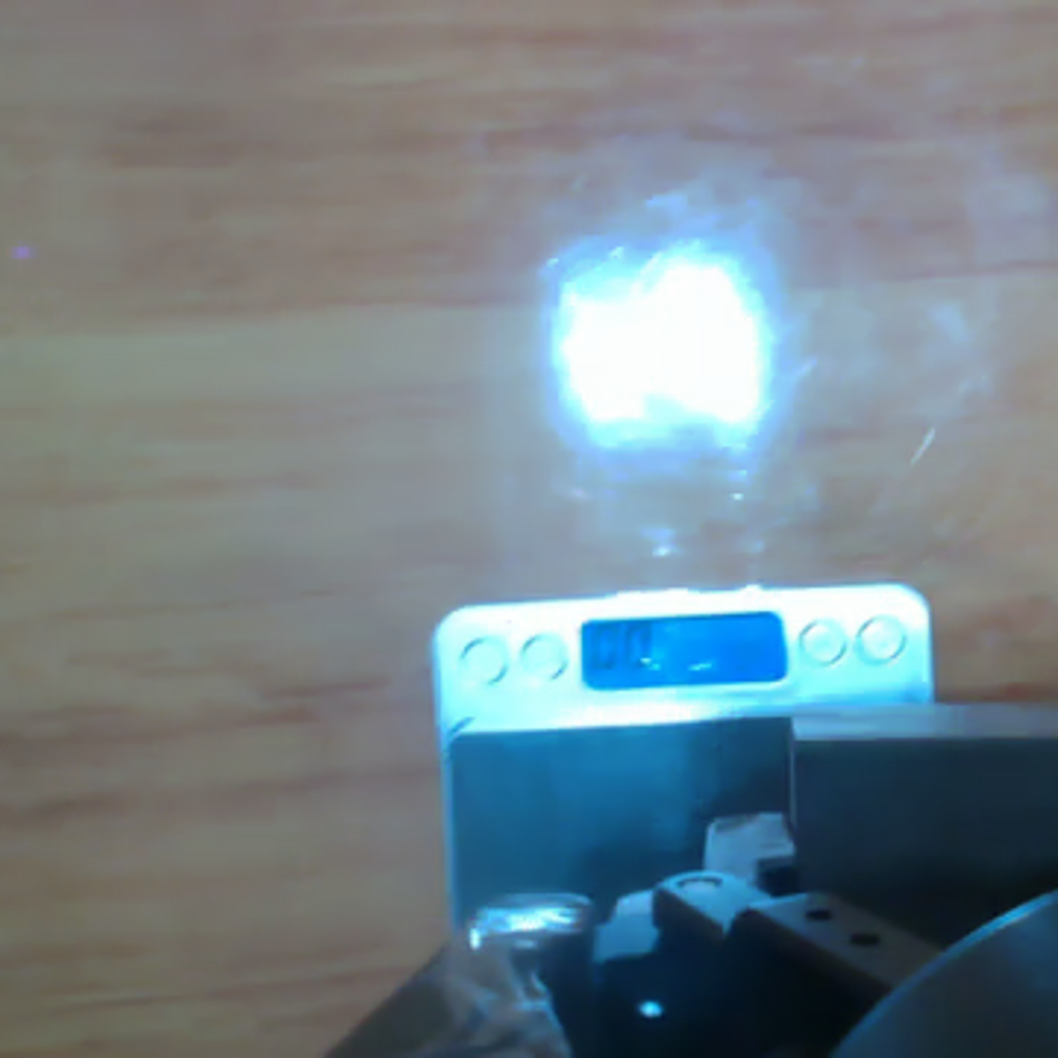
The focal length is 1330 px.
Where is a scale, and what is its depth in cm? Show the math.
Pixel: (592, 774)
Edge pixels: (677, 593), (697, 854)
Apparent size = sqrt((697 - 677)^2 + (854 - 593)^2) = 262 px
Real size: about 5.5 cm
Depth = focal length * real size / apparent size = 1330 * 5.5 / 262 = 27.9 cm
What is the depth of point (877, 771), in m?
0.177
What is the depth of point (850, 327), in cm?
29.3
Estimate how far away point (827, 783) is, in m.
0.177
